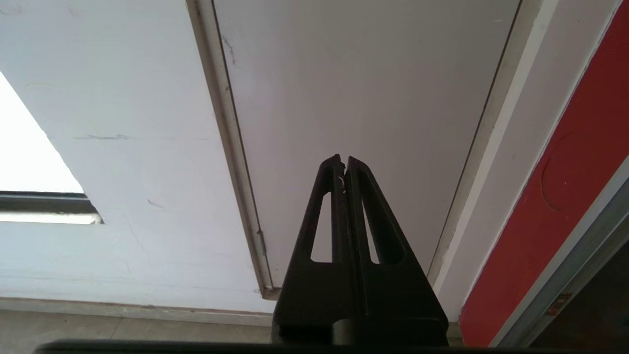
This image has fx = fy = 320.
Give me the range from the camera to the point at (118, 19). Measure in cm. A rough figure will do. 54 cm.
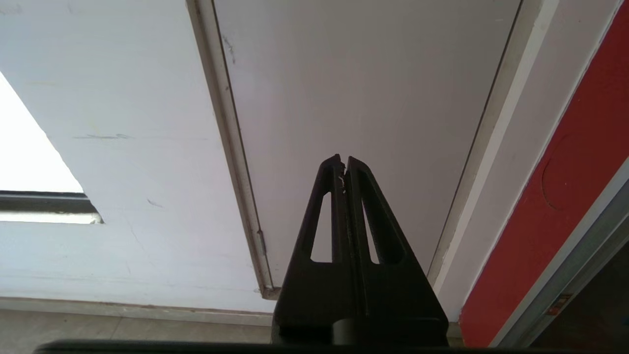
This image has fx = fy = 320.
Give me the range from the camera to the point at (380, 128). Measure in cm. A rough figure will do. 67 cm.
